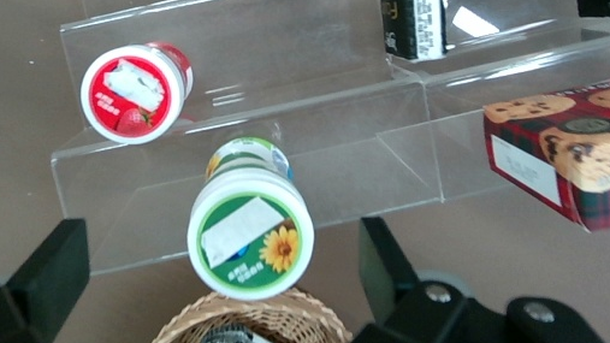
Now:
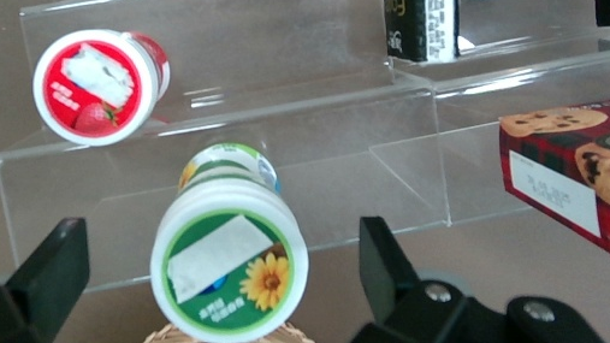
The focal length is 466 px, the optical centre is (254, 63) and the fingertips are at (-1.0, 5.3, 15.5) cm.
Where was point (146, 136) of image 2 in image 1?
[176, 134]
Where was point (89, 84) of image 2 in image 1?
[127, 93]
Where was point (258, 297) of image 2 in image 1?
[274, 262]
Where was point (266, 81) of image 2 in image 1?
[278, 79]
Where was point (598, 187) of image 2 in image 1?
[557, 164]
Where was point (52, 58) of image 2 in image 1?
[95, 72]
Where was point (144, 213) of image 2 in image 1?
[178, 199]
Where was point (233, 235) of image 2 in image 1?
[252, 213]
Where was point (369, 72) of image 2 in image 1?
[371, 67]
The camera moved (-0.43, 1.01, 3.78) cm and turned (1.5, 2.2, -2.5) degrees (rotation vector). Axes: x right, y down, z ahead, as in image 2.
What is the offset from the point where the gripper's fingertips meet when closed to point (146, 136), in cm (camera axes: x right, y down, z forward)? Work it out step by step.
Match in image 1: (176, 134)
Lens distortion: small
Corrected for the turn = (176, 134) rotated by (-1.5, -2.2, 2.5) degrees = (154, 143)
Shift in x = 154 - 146 = 8 px, too small to triangulate
Depth by eye: about 24.0 cm
Right of the camera = (x - centre x) * depth / focal length = (146 - 254) * 24.0 / 466 = -5.6 cm
Down from the camera = (y - centre y) * depth / focal length = (136 - 63) * 24.0 / 466 = 3.8 cm
Offset = (right, down, depth) - fingertips = (-5.6, 3.8, 24.0) - (-1.0, 5.3, 15.5) = (-4.6, -1.5, 8.5) cm
Would closing now pinch that exact spot? no
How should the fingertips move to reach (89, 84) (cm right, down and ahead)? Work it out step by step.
Match in image 1: (127, 93)
Lens distortion: small
Corrected for the turn = (127, 93) rotated by (-1.5, -2.2, 2.5) degrees = (106, 100)
Shift in x = 106 - 89 = 17 px
Pixels from centre = 106 - 254 = -148 px
Depth = (focal length * move right - pixels from centre * move ahead) / shift = (466 * (-0.43) - (-148) * 3.78) / 17 = (-200.38 - (-559.44)) / 17 = 359.06 / 17 = 21.1 cm
Right of the camera = (x - centre x) * depth / focal length = (89 - 254) * 21.1 / 466 = -7.5 cm
Down from the camera = (y - centre y) * depth / focal length = (84 - 63) * 21.1 / 466 = 1.0 cm
Offset = (right, down, depth) - fingertips = (-7.5, 1.0, 21.1) - (-1.0, 5.3, 15.5) = (-6.5, -4.3, 5.6) cm
Would closing now pinch that exact spot? no
